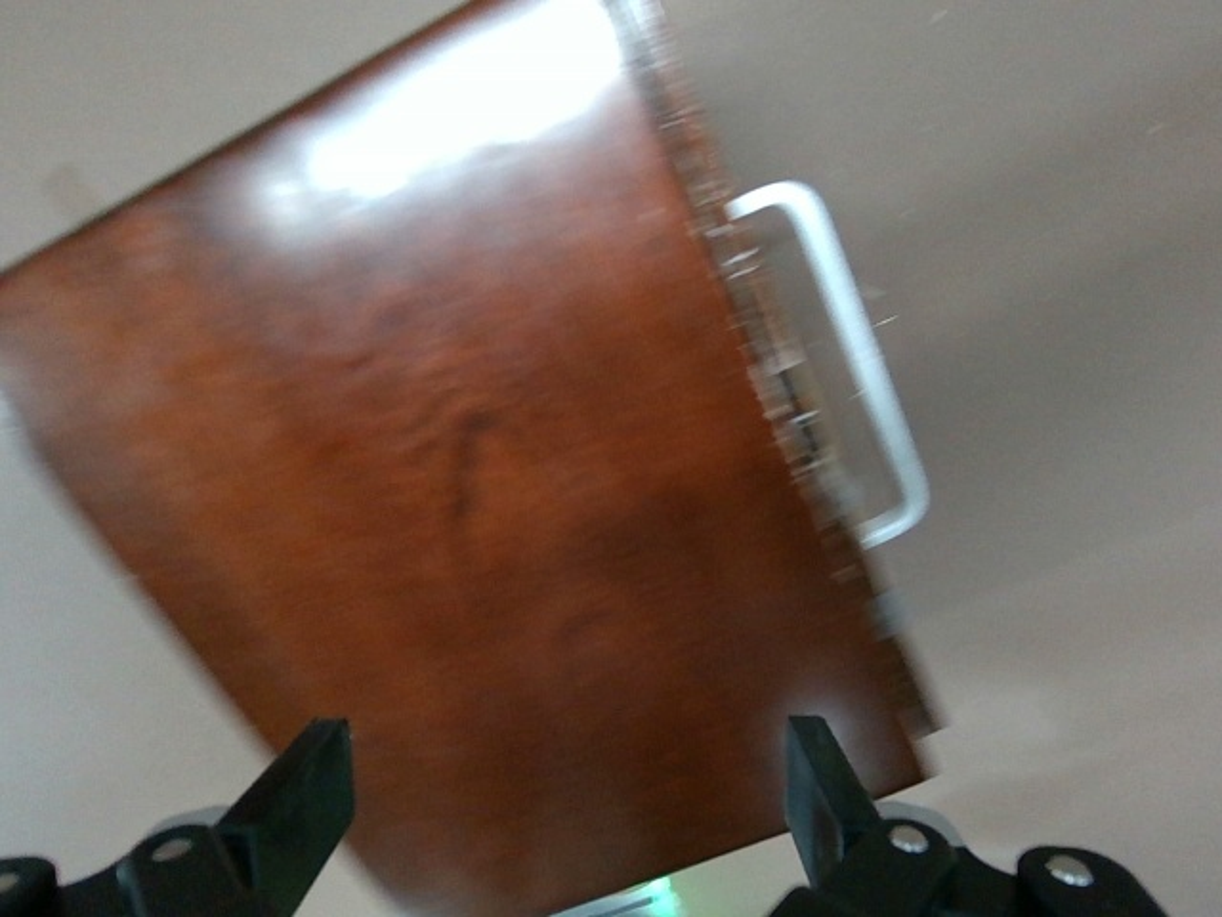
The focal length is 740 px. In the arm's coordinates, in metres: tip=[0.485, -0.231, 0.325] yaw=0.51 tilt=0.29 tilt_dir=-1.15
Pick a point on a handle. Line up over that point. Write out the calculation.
Handle: pixel (854, 319)
Going straight down, the gripper lands at: (595, 519)
Offset right in the image ~ 0.152 m
Offset up in the image ~ 0.032 m
Image right, in the arm's axes = (cos(yaw), sin(yaw)) = (cos(0.51), sin(0.51)) = (0.873, 0.488)
Image up, in the arm's axes = (-sin(yaw), cos(yaw)) = (-0.488, 0.873)
Move = offset right * image right + offset up * image up = 0.152 * (0.873, 0.488) + 0.032 * (-0.488, 0.873) = (0.117, 0.102) m
Target = tip + move = (0.485, -0.231) + (0.117, 0.102) = (0.602, -0.129) m
Distance to move = sqrt(0.117**2 + 0.102**2) = 0.155 m
Lined up already (within 0.02 m)? 0.155 >= 0.02, so no
